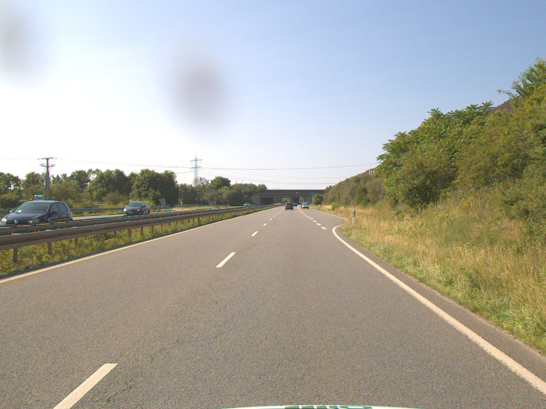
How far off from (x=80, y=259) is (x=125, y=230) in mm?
11662

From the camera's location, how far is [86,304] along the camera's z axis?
27.7 ft

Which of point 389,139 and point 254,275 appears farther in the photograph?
point 389,139

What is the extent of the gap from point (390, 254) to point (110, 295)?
27.2 ft

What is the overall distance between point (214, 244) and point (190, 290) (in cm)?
1010

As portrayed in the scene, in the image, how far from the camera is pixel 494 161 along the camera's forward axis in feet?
65.9

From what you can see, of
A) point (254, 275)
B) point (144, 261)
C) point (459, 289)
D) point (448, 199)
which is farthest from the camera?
point (448, 199)

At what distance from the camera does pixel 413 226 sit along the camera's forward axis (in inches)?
992

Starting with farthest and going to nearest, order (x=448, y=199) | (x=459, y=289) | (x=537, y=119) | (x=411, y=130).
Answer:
1. (x=411, y=130)
2. (x=448, y=199)
3. (x=537, y=119)
4. (x=459, y=289)

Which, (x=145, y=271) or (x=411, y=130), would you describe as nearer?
(x=145, y=271)

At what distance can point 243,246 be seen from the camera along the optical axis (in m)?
19.0

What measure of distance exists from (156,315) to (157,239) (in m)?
16.0

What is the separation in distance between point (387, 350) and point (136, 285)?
5.79m

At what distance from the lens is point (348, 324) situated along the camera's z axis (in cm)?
695

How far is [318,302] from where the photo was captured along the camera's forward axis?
28.3ft

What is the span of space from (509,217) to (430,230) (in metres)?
4.95

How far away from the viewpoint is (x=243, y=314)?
24.9 feet

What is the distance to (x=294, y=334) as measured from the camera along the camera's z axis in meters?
6.43

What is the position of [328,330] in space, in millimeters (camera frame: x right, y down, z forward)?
(682, 1460, 6699)

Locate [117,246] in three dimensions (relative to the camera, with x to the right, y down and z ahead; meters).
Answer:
(-5.35, 1.40, 19.27)

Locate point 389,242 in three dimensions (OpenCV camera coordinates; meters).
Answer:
(3.54, 1.10, 16.61)

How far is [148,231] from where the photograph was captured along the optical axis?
27.9 m

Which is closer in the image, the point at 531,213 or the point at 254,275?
the point at 254,275
